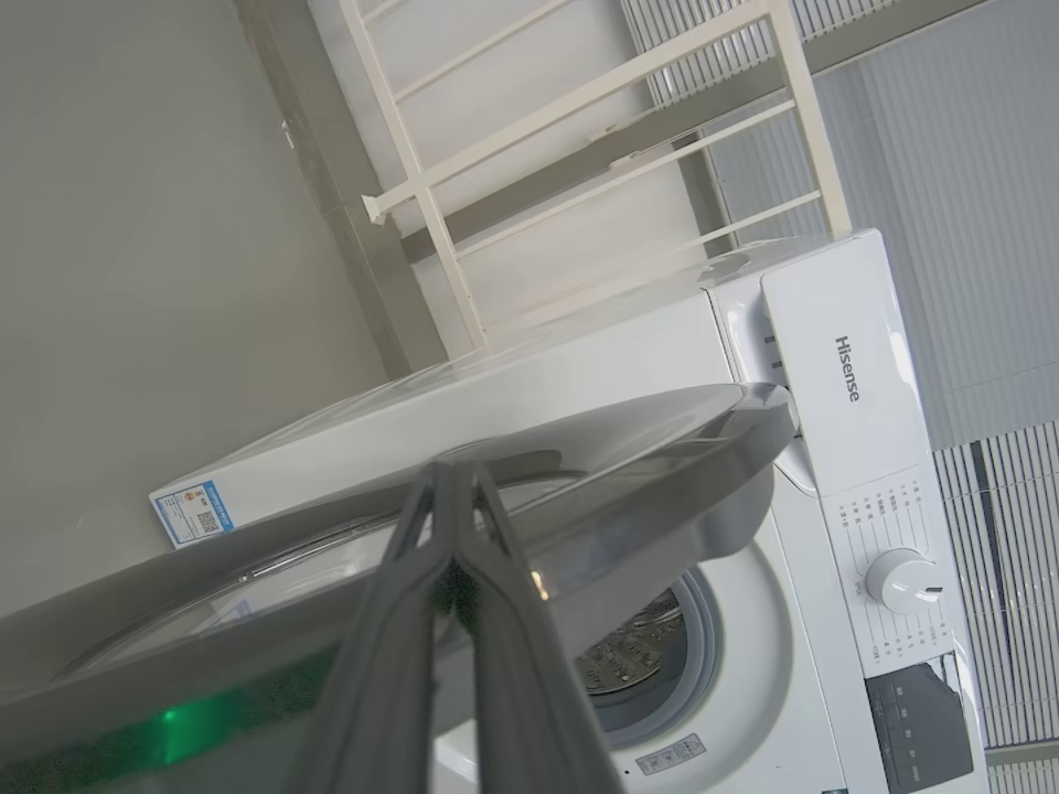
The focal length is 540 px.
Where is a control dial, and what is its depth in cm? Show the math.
Pixel: (894, 578)
Edges: (873, 561), (936, 601)
Apparent size = √((936 − 873)² + (601 − 561)²) = 75 px
True size ≈ 6.2 cm
Depth = focal length × true size / apparent size = 540 × 6.2 / 75 = 44.6 cm
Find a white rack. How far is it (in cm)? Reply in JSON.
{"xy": [565, 109], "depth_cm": 109.5}
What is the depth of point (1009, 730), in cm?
136.6
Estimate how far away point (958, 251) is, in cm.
105.5
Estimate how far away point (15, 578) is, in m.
0.550
